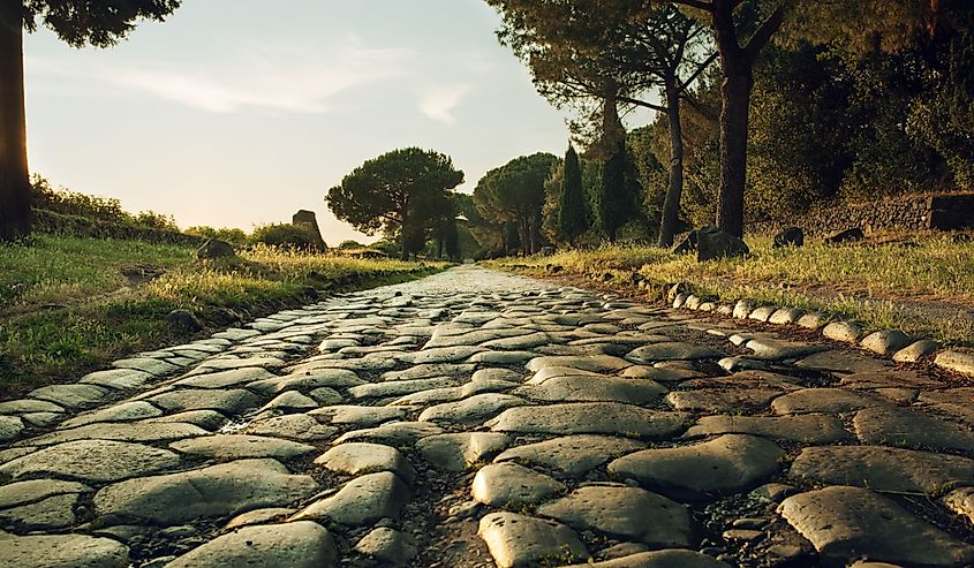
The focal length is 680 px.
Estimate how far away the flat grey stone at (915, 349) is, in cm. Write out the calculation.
Opposite edges: (896, 362), (936, 340)
Actual span ≈ 25.0 cm
Span in pixels = √((936 − 896)² + (362 − 340)²) = 46 px
Distance = focal length × actual span / span in pixels = 680 × 25.0 / 46 = 369.6 cm
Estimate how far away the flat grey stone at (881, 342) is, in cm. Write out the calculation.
Opposite edges: (859, 342), (909, 342)
Actual span ≈ 28.9 cm
Span in pixels = 909 − 859 = 50 px
Distance = focal length × actual span / span in pixels = 680 × 28.9 / 50 = 393.0 cm
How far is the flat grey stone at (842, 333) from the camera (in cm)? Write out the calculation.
Opposite edges: (823, 328), (860, 335)
Actual span ≈ 24.7 cm
Span in pixels = √((860 − 823)² + (335 − 328)²) = 38 px
Distance = focal length × actual span / span in pixels = 680 × 24.7 / 38 = 442.0 cm
